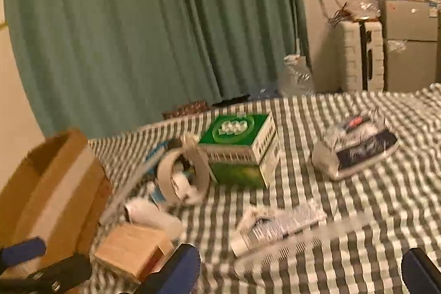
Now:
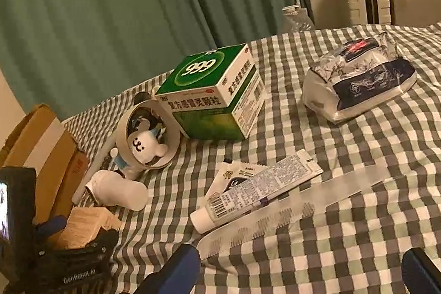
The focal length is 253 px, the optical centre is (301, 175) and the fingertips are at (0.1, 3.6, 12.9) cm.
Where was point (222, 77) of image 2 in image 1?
[255, 140]
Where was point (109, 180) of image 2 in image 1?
[147, 209]
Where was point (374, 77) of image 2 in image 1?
[366, 145]
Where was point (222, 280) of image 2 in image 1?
[253, 290]
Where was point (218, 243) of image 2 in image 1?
[250, 263]
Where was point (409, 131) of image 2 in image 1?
[389, 187]
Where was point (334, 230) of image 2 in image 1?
[335, 255]
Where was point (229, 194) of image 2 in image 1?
[260, 229]
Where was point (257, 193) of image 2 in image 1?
[280, 230]
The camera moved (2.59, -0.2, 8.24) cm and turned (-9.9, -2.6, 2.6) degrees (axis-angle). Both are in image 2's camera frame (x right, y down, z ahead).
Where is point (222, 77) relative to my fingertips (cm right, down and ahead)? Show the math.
In image 1: (255, 140)
Lens distortion: too large to triangulate
Depth ≈ 20.5 cm
Right of the camera ≈ -7.1 cm
Down from the camera ≈ -8.8 cm
From the fingertips = (right, down, depth) − fingertips = (-7.1, -8.8, 20.5) − (0.1, 3.6, 12.9) = (-7.2, -12.4, 7.6) cm
Would closing now pinch that exact spot? no
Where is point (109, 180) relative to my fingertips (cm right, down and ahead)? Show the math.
In image 1: (147, 209)
Lens distortion: too large to triangulate
Depth ≈ 22.7 cm
Right of the camera ≈ -22.1 cm
Down from the camera ≈ 0.5 cm
From the fingertips = (right, down, depth) − fingertips = (-22.1, 0.5, 22.7) − (0.1, 3.6, 12.9) = (-22.2, -3.1, 9.8) cm
Would closing now pinch that exact spot? no
